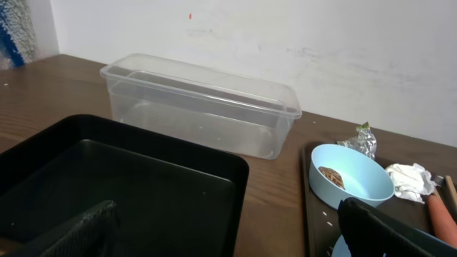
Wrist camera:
In this photo, the way the small light blue dish at x=368, y=185 must go, left or right, to reach the carrot is right.
The translation of the brown serving tray at x=410, y=211 that puts it where the small light blue dish at x=368, y=185 is, in camera coordinates, is 0.06 m left, 0.04 m up and 0.01 m forward.
The answer for where the carrot is vertically in the image relative to the small light blue dish at x=368, y=185 is down.
